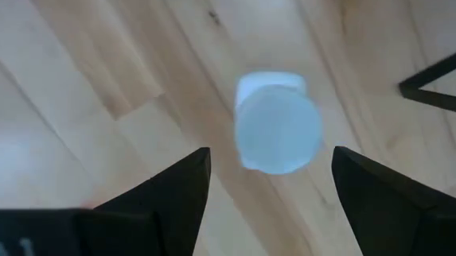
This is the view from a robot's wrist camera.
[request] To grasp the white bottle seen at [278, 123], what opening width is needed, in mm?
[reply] about 37 mm
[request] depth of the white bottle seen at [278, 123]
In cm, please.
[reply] about 11.2 cm
